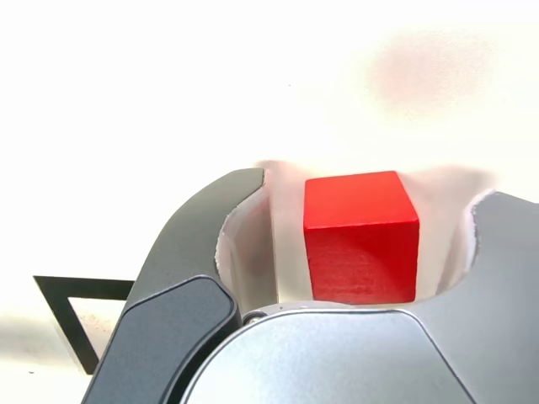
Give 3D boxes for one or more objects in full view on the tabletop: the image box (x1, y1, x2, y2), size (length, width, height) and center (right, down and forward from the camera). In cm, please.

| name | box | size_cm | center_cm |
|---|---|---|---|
| red cube | [304, 172, 419, 305] | [3.8, 3.6, 4.4] | [3.6, 1.2, 13.7] |

